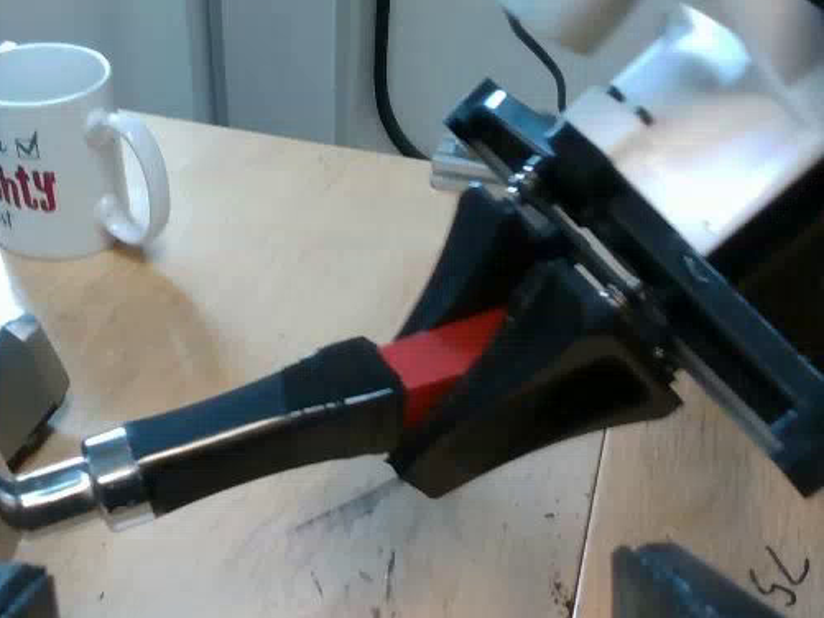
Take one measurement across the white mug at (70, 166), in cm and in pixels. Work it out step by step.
Actual size: about 12.0 cm
Opposite edges: (40, 44), (92, 252)
Size in pixels = sqrt((92 - 40)^2 + (252 - 44)^2) = 214 px
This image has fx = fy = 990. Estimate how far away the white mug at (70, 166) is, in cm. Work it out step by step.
Depth = focal length * actual size / size in pixels = 990 * 12.0 / 214 = 55.5 cm
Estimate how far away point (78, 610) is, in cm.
38.8
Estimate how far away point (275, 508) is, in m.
0.428
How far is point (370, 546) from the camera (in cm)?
41.2
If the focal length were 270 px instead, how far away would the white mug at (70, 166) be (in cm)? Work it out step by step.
Depth = focal length * actual size / size in pixels = 270 * 12.0 / 214 = 15.1 cm
